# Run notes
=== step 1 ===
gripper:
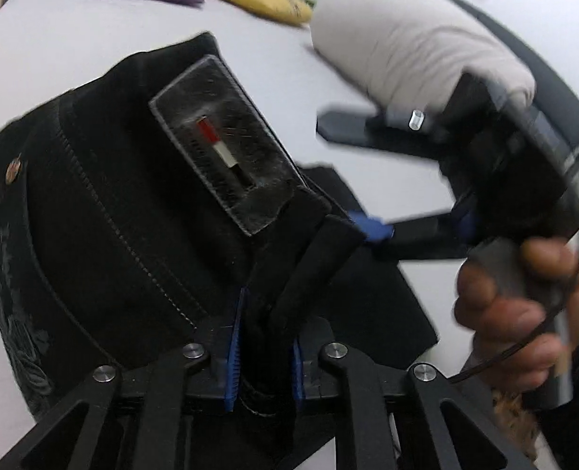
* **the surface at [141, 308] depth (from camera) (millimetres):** 131
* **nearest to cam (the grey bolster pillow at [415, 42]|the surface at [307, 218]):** surface at [307, 218]
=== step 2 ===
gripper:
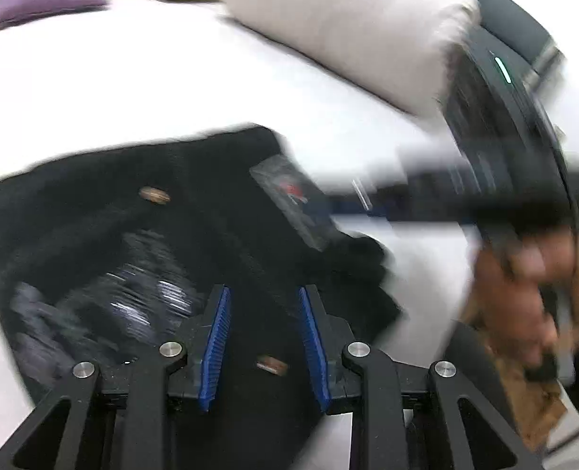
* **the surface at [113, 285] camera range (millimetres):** 158
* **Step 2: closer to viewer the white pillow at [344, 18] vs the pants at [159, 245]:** pants
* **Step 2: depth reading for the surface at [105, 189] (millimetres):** 193
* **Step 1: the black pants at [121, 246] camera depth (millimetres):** 134
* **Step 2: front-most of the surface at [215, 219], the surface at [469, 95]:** surface at [469, 95]
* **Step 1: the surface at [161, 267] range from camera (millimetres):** 141
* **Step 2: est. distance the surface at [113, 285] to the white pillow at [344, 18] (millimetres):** 603
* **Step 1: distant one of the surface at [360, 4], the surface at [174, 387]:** surface at [360, 4]
